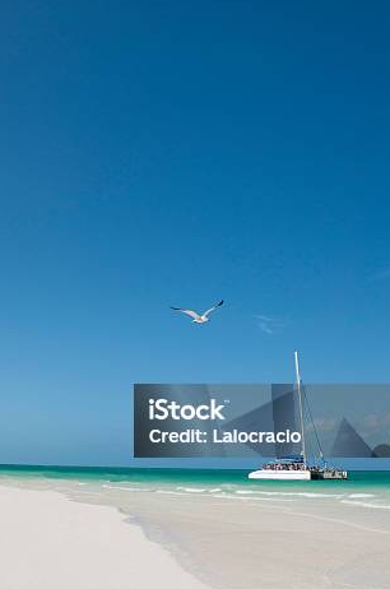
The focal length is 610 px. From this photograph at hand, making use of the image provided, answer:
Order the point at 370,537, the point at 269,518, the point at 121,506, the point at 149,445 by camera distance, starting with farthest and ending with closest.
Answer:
the point at 149,445 → the point at 121,506 → the point at 269,518 → the point at 370,537

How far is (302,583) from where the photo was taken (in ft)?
37.1

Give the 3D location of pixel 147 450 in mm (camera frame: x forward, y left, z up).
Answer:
(38937, 3073, -10144)

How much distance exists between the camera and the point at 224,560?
45.4 ft

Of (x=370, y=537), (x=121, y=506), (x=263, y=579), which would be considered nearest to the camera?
(x=263, y=579)

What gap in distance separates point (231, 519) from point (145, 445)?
1525 centimetres

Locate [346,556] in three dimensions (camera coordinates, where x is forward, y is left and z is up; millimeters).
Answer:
(14833, -3688, -6447)

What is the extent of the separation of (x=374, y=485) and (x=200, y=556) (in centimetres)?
6442

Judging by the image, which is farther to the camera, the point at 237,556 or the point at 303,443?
the point at 303,443

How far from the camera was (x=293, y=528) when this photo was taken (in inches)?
842

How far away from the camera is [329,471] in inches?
3069

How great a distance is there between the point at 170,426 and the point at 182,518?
14567 mm

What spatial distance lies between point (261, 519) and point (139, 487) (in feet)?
129

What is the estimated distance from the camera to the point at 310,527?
72.0ft

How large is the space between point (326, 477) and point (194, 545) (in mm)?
65033

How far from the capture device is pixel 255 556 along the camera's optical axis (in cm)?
1452

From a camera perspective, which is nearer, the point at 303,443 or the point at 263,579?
the point at 263,579

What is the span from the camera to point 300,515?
27.3 m

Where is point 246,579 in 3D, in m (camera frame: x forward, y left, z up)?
(11.53, -0.98, -5.45)

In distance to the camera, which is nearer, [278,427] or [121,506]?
[121,506]

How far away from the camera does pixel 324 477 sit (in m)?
76.5

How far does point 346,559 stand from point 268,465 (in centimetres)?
6789

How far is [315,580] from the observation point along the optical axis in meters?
11.6
